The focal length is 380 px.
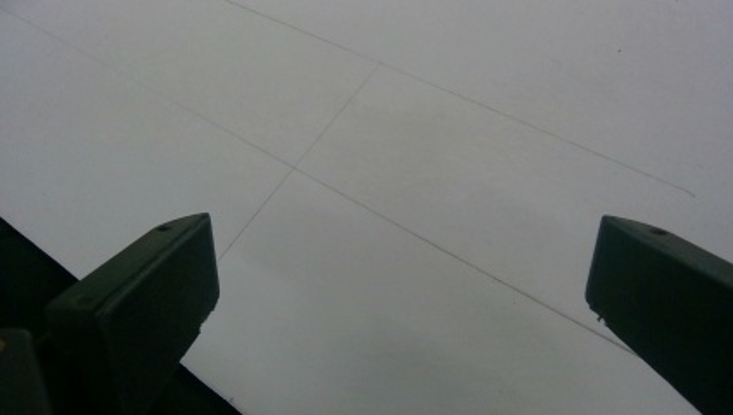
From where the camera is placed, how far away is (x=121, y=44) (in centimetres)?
26.5

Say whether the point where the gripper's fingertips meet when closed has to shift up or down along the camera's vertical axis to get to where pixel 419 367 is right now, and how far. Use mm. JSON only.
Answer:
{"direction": "down", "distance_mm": 64}

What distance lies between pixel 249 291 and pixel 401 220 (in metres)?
0.084

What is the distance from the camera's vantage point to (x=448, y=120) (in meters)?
0.221

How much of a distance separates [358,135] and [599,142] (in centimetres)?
13.5

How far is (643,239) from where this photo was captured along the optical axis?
3.03 inches

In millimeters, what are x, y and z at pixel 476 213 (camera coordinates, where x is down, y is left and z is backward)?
(3, -57, -195)

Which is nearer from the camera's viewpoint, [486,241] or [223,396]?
[223,396]

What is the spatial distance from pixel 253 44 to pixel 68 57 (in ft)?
0.432

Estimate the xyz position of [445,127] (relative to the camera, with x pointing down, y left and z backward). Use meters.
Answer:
(-0.047, -0.046, -0.219)

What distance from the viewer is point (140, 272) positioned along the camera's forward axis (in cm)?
6.4

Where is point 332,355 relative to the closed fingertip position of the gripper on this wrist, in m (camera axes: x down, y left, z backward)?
(0.060, 0.024, -0.056)

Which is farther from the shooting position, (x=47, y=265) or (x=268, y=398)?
(x=47, y=265)

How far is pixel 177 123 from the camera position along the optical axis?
231 millimetres

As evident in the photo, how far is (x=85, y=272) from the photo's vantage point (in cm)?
18.9

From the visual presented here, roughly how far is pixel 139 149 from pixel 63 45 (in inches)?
4.84

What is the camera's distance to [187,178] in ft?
0.700

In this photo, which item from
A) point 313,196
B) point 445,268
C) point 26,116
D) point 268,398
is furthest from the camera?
point 26,116

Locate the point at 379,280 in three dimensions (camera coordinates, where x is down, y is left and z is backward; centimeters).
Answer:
(3.6, -0.7, -18.2)

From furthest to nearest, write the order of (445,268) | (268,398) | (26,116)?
(26,116) → (445,268) → (268,398)

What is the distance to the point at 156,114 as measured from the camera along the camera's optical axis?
235 millimetres

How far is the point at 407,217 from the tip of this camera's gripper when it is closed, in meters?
0.085

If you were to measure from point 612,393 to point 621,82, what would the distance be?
0.177m

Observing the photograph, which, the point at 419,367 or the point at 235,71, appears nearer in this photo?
the point at 419,367

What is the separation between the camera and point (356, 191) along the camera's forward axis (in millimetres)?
204

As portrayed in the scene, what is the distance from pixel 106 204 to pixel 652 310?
24.4cm

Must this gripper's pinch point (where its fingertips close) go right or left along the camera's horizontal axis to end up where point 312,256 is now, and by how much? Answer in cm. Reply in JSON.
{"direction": "left", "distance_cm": 3.6}
